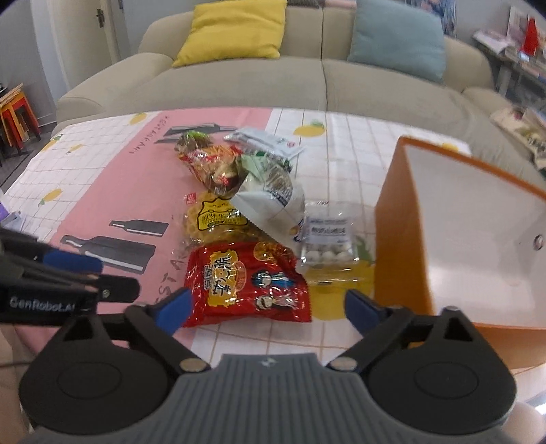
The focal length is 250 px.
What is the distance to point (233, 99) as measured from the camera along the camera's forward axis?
59.6cm

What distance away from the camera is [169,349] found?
61mm

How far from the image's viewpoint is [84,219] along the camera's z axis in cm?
32.9

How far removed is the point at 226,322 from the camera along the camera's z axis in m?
0.236

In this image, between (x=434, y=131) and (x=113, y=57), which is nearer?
(x=434, y=131)

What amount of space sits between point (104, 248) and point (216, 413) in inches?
13.00

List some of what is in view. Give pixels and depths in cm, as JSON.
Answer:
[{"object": "desk", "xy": [341, 137], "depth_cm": 45.8}, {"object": "red snack packet", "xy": [247, 283], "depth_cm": 23.6}]

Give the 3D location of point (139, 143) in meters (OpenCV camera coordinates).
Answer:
(-0.272, -0.181, 0.464)

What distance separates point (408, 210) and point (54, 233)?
486 mm

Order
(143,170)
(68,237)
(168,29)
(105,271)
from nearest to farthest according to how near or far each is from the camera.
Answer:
1. (105,271)
2. (68,237)
3. (143,170)
4. (168,29)

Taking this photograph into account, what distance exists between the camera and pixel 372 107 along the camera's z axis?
1.873 feet

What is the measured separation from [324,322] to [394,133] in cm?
44.8

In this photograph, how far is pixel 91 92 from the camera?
690 mm

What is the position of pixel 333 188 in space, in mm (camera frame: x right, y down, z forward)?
(92, -61, 358)

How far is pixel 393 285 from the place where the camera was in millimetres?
192

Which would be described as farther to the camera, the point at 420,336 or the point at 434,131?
the point at 434,131

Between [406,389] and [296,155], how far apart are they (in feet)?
1.323

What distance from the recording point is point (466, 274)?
25.6cm
